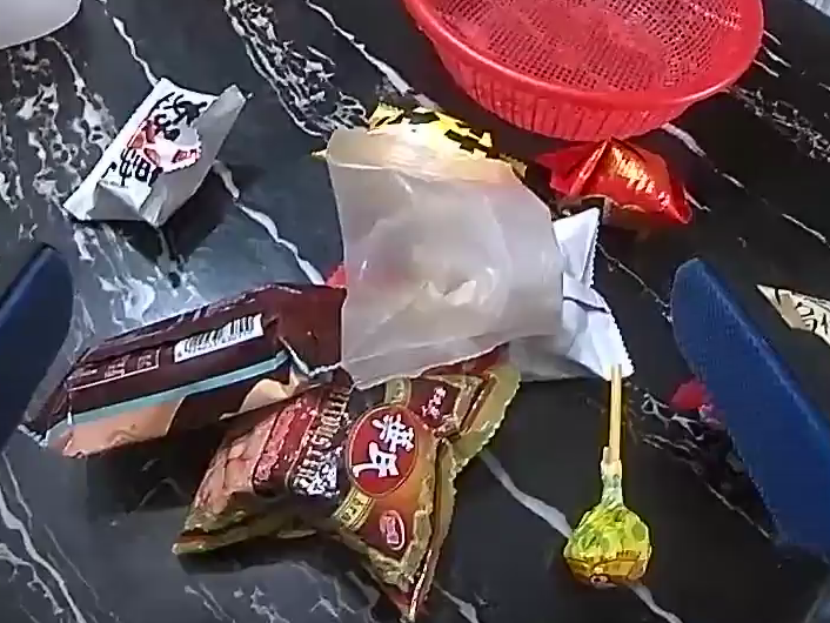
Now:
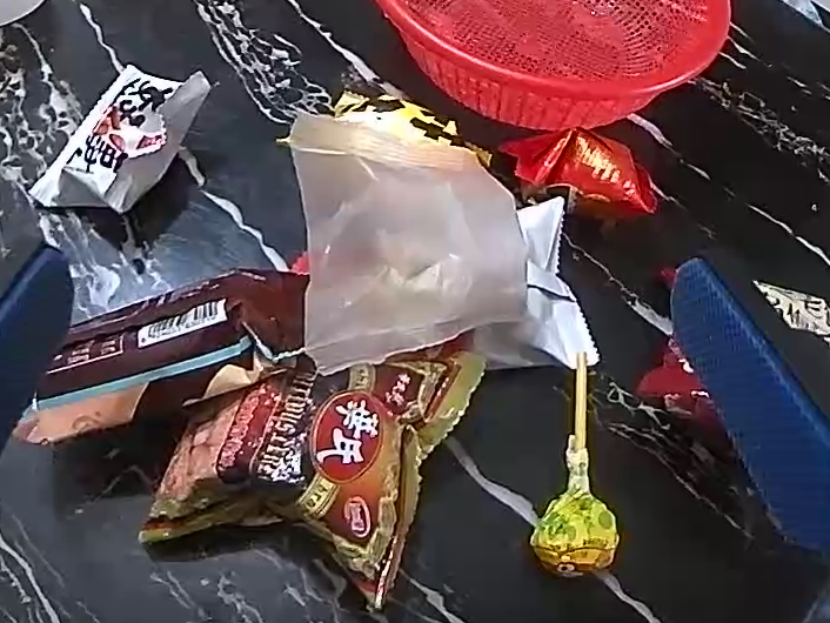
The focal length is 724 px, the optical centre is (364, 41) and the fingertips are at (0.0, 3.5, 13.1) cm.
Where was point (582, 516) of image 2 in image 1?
[615, 528]
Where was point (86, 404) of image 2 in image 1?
[122, 418]
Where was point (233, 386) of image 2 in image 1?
[269, 400]
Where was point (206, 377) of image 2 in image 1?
[242, 392]
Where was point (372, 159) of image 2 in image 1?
[407, 173]
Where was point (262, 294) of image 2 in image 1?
[299, 308]
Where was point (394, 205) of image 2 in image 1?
[430, 219]
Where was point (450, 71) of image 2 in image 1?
[485, 82]
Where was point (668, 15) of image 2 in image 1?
[701, 24]
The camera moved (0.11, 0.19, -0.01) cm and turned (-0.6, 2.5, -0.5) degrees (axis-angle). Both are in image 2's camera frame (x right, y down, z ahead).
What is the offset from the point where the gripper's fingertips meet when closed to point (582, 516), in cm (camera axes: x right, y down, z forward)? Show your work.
In image 1: (615, 528)
Lens distortion: too large to triangulate
Depth ≈ 17.6 cm
Right of the camera ≈ 6.5 cm
Down from the camera ≈ 14.3 cm
Offset = (right, down, depth) − fingertips = (6.5, 14.3, 17.6) − (0.0, 3.5, 13.1) = (6.5, 10.8, 4.5) cm
Is that point where the fingertips would close? no
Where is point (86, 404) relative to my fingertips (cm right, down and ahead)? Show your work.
In image 1: (122, 418)
Lens distortion: too large to triangulate
Depth ≈ 17.5 cm
Right of the camera ≈ -7.9 cm
Down from the camera ≈ 10.3 cm
Offset = (right, down, depth) − fingertips = (-7.9, 10.3, 17.5) − (0.0, 3.5, 13.1) = (-7.9, 6.8, 4.4) cm
Is that point where the fingertips would close? no
